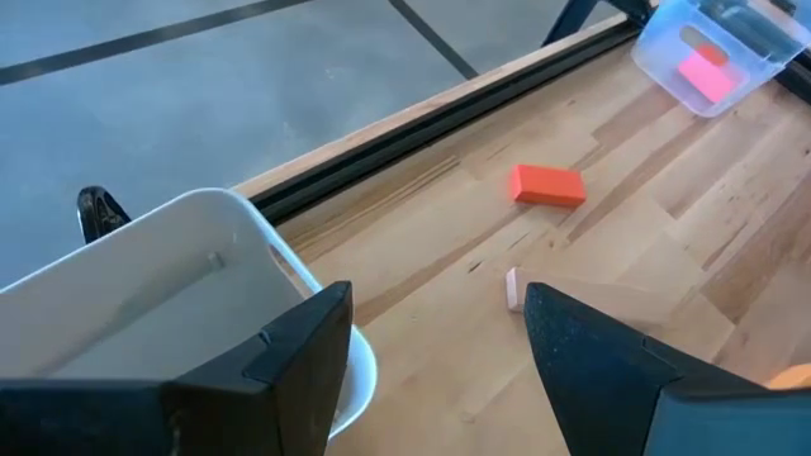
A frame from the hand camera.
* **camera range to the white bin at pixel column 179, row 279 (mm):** 255
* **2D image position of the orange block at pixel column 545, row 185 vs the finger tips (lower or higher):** higher
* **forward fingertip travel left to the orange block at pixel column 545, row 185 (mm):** 246
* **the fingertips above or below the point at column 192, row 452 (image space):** above
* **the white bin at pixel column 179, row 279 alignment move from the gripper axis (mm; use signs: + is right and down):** -154, 60
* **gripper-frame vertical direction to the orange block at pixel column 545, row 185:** down
